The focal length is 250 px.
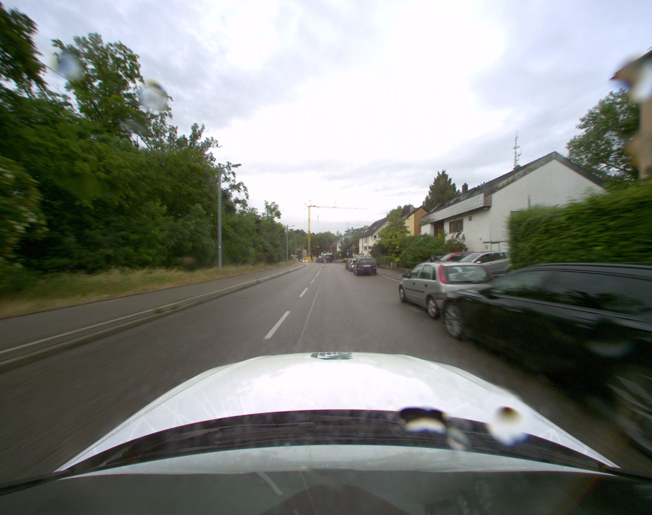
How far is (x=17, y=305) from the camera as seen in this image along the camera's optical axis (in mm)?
7440

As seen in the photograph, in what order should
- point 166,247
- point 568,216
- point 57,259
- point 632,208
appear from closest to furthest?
1. point 632,208
2. point 568,216
3. point 57,259
4. point 166,247

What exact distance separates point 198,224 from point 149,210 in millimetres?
3857

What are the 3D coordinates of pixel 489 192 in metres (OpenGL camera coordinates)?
(12.92, 5.09, -19.64)

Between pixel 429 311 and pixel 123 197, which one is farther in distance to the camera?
pixel 123 197

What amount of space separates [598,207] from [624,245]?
122cm

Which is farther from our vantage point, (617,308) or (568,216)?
(568,216)

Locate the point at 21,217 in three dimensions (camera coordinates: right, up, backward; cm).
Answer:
(-876, 114, -728)

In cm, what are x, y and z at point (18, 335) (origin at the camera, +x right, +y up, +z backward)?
(-597, -149, -493)

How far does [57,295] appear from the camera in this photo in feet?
31.3

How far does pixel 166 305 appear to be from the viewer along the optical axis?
7999 millimetres

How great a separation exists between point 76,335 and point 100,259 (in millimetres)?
11202

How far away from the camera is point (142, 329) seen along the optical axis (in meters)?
5.83

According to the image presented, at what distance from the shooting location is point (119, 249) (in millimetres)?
14239

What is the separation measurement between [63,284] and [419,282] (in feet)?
45.0

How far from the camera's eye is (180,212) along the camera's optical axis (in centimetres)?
2115

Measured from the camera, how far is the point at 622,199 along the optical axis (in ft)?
20.1

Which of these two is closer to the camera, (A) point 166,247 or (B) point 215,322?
(B) point 215,322

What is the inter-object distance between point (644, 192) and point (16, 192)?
16718 mm

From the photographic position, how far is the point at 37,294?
31.7 ft

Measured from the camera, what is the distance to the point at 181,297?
978 centimetres

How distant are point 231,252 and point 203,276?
12.8 meters

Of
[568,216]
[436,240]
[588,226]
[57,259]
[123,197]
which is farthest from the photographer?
[436,240]
